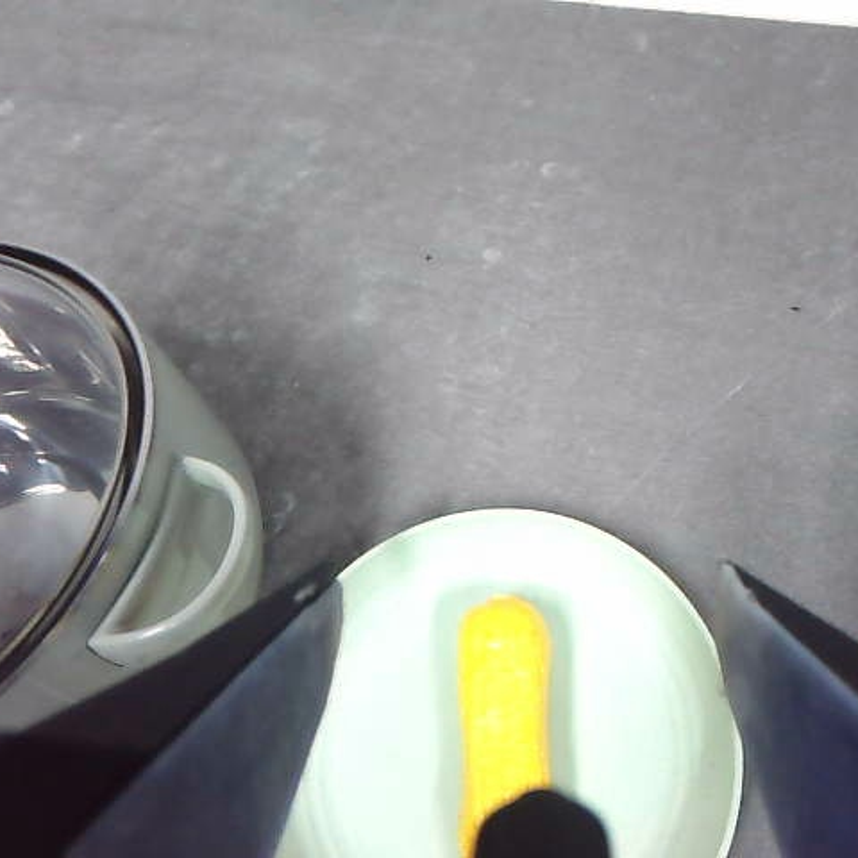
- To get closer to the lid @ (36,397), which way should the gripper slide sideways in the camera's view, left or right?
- left
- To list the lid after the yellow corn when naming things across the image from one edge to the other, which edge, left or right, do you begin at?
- right
